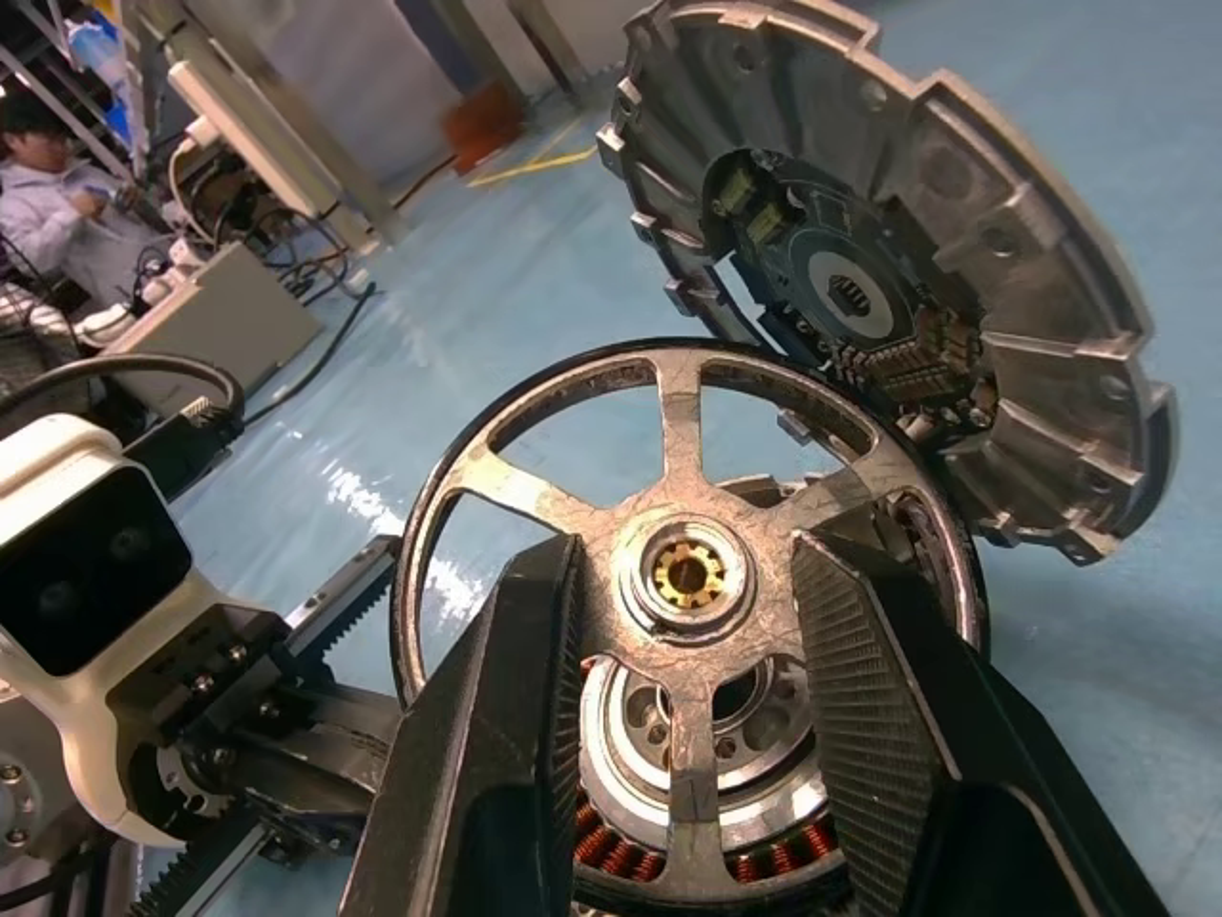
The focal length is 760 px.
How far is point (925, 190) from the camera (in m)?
0.077
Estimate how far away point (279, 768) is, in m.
0.165
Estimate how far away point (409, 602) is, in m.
0.108
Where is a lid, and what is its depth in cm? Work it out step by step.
Position in the image: (919, 258)
Endpoints: (630, 53), (1173, 457)
Span in the image = √((1173 − 630)² + (457 − 53)²) = 677 px
Real span ≈ 8.0 cm
Distance from the camera = focal length × real span ÷ span in the image = 760 × 8.0 ÷ 677 = 9.0 cm
